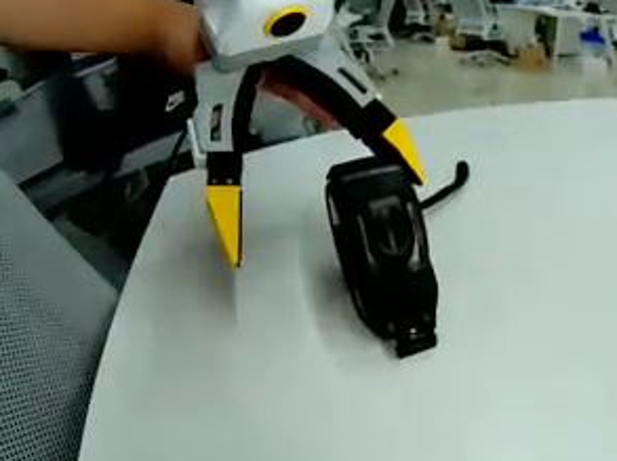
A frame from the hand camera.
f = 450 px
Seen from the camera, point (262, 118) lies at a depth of 113.8cm.
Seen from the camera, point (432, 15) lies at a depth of 463.6cm.
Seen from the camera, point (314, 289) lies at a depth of 29.3cm.
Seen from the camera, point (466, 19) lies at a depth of 425.2cm.
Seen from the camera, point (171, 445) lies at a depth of 20.7cm.
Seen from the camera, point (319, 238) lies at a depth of 34.8cm.
